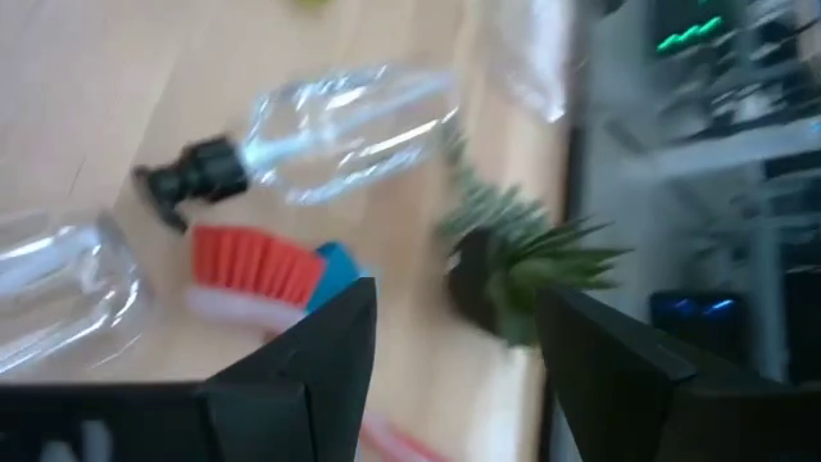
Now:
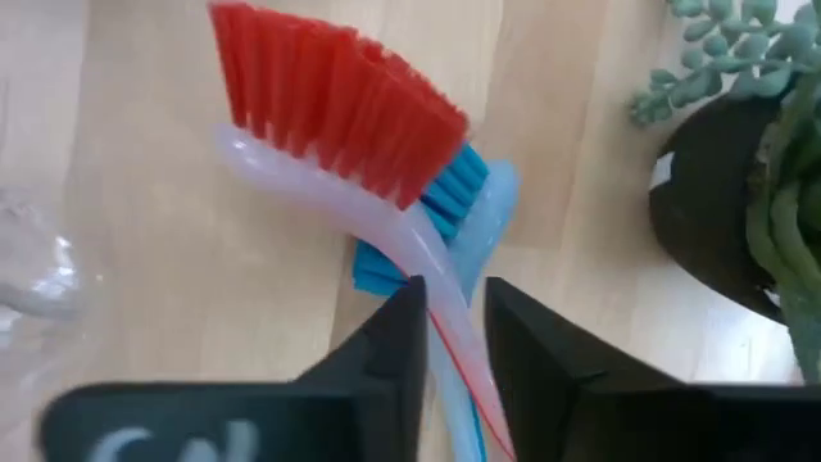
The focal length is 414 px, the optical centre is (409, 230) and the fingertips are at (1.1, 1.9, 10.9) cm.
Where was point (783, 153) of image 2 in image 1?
[496, 253]
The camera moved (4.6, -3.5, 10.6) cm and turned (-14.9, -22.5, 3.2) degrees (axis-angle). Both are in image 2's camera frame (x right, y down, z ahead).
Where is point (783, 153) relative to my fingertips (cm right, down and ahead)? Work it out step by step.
In image 1: (496, 253)
Lens distortion: small
With the camera's turn undone = (496, 253) rotated by (14.9, 22.5, -3.2) degrees = (696, 125)
Shift in x = 696 − 783 = -87 px
Pixels from centre = 696 − 409 = 287 px
Depth = (focal length × move right − pixels from centre × move ahead) / shift = (414 × 4.6 − 287 × 10.6) / (-87) = (1904.4 − 3042.2) / (-87) = -1137.8 / (-87) = 13.1 cm
Right of the camera ≈ 12.0 cm
Down from the camera ≈ -2.5 cm
From the fingertips = (right, down, depth) − fingertips = (12.0, -2.5, 13.1) − (1.1, 1.9, 10.9) = (10.9, -4.4, 2.2) cm
Would closing now pinch that exact spot? no
